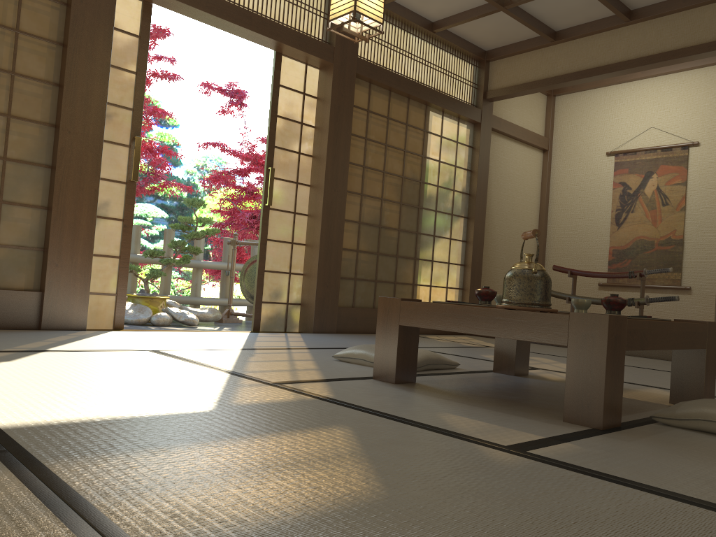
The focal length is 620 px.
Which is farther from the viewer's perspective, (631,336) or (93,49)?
(93,49)

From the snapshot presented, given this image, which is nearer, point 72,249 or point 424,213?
point 72,249

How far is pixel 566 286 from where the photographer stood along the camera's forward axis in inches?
283

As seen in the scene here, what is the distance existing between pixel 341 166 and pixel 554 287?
3413 millimetres

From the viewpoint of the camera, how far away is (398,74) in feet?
18.5

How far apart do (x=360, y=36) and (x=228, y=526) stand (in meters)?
3.08

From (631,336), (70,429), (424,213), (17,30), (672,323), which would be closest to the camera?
(70,429)

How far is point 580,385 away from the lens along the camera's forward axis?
1.94 meters

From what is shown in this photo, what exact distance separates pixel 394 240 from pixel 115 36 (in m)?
2.87

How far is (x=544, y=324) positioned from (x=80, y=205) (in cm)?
293

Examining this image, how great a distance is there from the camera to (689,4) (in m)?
5.06

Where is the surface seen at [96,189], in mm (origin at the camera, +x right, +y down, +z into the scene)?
(-1616, -491, 3836)

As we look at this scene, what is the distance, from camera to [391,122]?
5718 millimetres

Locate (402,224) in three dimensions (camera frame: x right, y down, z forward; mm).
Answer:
(419, -413, 5854)

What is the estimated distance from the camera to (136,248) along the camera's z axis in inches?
270

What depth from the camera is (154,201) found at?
10660mm

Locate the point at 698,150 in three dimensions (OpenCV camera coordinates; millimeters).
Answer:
(3441, -1189, 6260)

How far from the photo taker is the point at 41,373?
2.15 metres

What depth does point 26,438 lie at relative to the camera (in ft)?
4.33

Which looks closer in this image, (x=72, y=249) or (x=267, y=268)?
(x=72, y=249)

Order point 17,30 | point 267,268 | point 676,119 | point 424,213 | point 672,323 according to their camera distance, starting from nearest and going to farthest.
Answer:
1. point 672,323
2. point 17,30
3. point 267,268
4. point 424,213
5. point 676,119

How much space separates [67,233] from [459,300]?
396 centimetres

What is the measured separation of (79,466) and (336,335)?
384 cm
